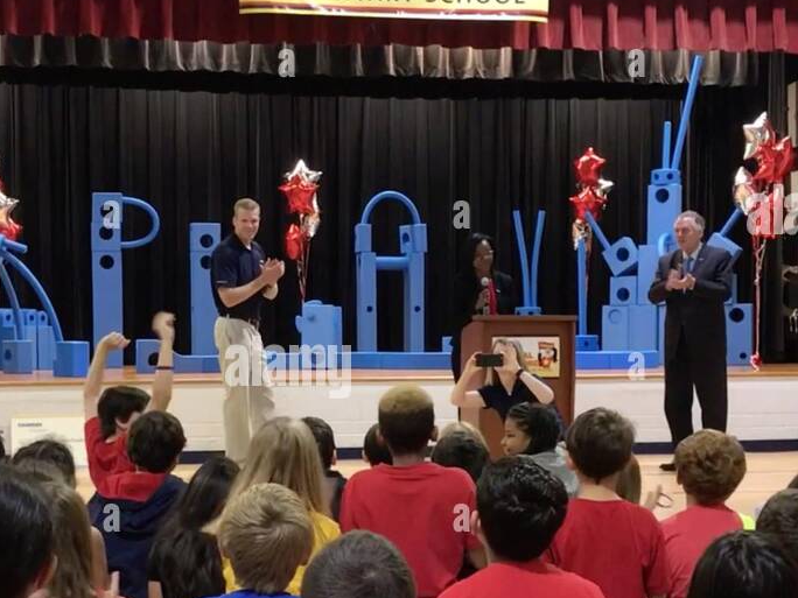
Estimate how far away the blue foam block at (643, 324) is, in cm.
1014.1
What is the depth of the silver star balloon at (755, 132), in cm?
985.9
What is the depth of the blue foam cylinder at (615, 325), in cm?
1021.9
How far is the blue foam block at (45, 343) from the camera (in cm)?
965.6
